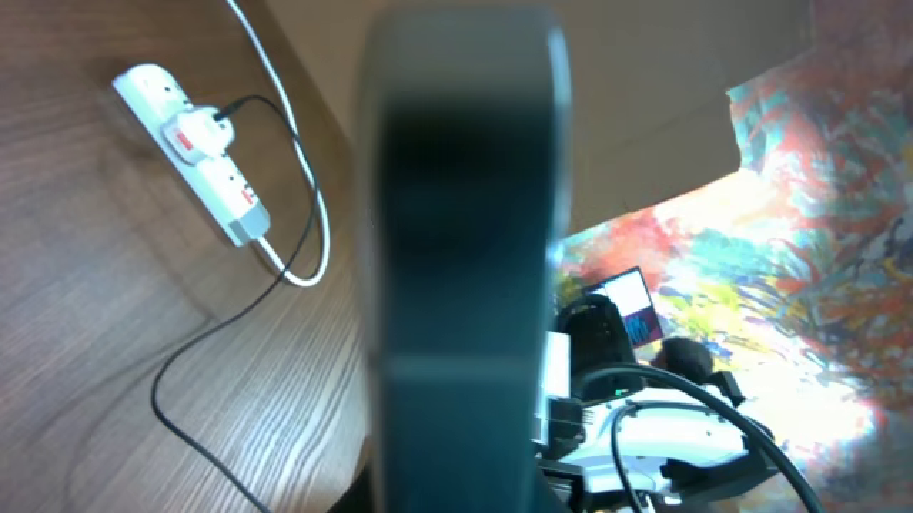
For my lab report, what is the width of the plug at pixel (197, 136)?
approximately 5.0 centimeters
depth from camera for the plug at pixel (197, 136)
approximately 45.3 centimeters
